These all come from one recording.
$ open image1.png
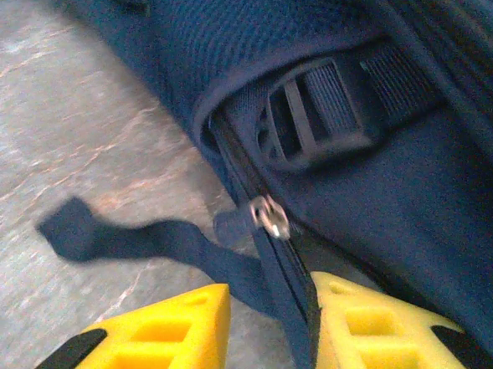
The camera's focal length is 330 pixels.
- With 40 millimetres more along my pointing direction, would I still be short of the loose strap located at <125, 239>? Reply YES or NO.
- YES.
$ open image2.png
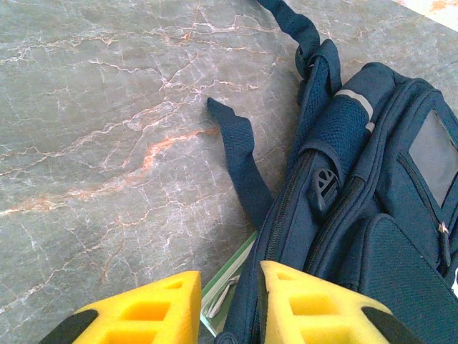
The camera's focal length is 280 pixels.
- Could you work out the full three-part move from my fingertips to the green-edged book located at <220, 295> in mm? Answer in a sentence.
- Your fingertips get to the green-edged book located at <220, 295> if you move the hand 6 millimetres left, 96 millimetres down and 75 millimetres forward.
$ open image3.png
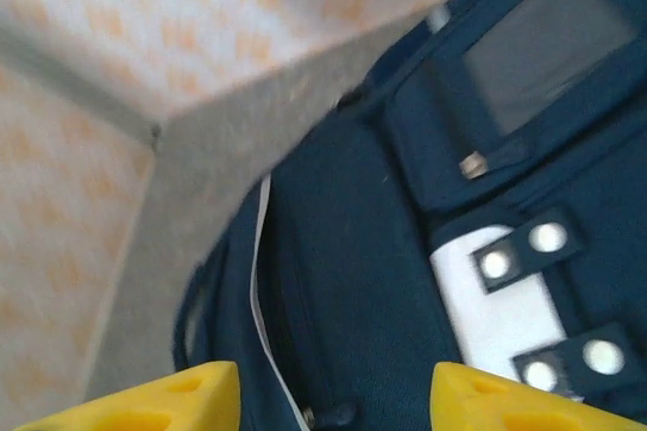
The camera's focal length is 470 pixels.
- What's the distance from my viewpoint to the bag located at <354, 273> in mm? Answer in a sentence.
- Judging by eye, the bag located at <354, 273> is 316 millimetres from the camera.
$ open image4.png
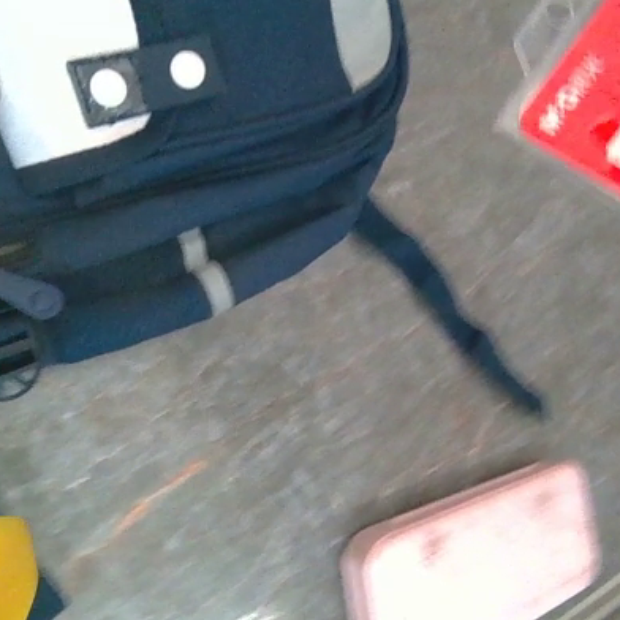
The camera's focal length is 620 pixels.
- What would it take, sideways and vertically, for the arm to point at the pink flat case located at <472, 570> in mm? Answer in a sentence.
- Before approaching the pink flat case located at <472, 570>, the arm must first move 83 millimetres right and 239 millimetres down.
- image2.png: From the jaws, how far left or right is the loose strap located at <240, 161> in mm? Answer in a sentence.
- The lateral move that lines the hand up with the loose strap located at <240, 161> is 9 millimetres right.
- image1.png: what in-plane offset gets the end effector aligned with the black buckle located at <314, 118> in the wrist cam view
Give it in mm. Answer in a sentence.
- To line the gripper up with the black buckle located at <314, 118>, it should move 14 millimetres right and 42 millimetres up.
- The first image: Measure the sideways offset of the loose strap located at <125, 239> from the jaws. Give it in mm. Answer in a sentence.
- The side-to-side move that centers the gripper on the loose strap located at <125, 239> is 79 millimetres left.
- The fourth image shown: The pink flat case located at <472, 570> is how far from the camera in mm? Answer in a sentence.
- In camera coordinates, the pink flat case located at <472, 570> has a depth of 377 millimetres.
